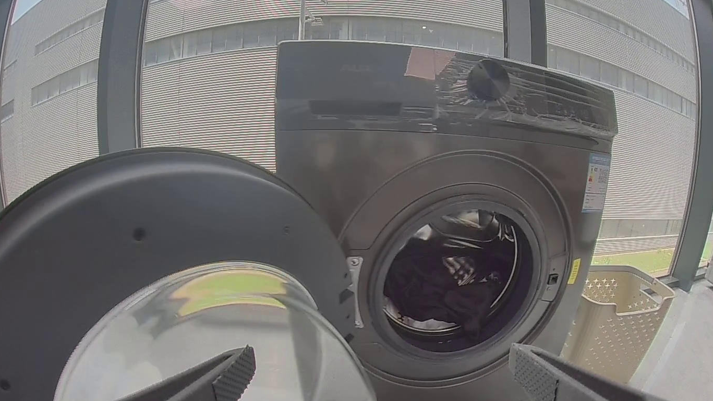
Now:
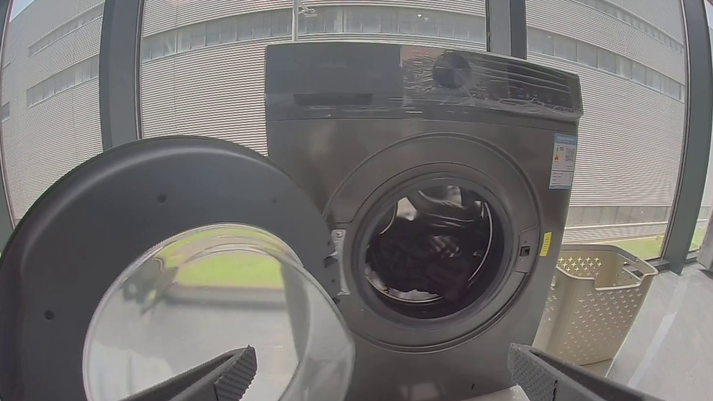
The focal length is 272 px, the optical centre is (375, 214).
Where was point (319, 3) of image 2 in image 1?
[326, 12]
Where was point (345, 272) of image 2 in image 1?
[359, 304]
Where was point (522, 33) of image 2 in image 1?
[543, 44]
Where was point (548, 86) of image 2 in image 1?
[584, 102]
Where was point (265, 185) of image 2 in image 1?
[274, 212]
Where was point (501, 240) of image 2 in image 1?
[529, 267]
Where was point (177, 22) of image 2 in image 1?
[182, 28]
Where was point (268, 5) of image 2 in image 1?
[275, 14]
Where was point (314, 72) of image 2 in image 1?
[333, 76]
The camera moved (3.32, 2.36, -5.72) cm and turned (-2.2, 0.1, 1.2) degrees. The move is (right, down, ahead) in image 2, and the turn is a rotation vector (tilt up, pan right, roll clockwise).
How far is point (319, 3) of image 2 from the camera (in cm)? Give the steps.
Same point in image 1: (326, 12)
Lens distortion: too large to triangulate
Depth by eye ≈ 83.6 cm
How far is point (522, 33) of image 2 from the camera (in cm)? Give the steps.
Same point in image 1: (543, 44)
Lens distortion: too large to triangulate
Depth by eye ≈ 75.6 cm
